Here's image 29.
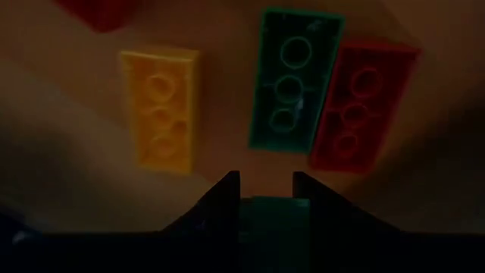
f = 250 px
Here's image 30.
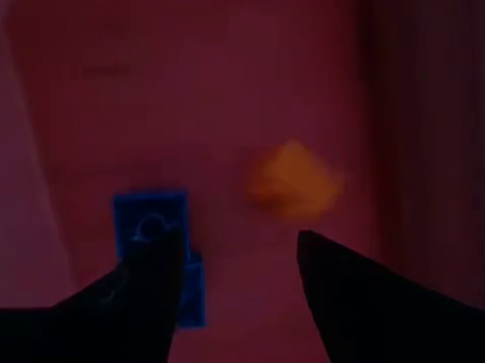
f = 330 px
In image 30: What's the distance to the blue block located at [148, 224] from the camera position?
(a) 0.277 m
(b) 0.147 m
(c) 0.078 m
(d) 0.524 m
(b)
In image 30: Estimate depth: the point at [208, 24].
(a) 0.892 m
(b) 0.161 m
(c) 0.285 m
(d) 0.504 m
(b)
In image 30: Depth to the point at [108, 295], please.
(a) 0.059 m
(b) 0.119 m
(a)
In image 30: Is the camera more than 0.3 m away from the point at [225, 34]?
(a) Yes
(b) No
(b)
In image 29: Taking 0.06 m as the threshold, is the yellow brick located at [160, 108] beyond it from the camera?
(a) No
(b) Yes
(b)
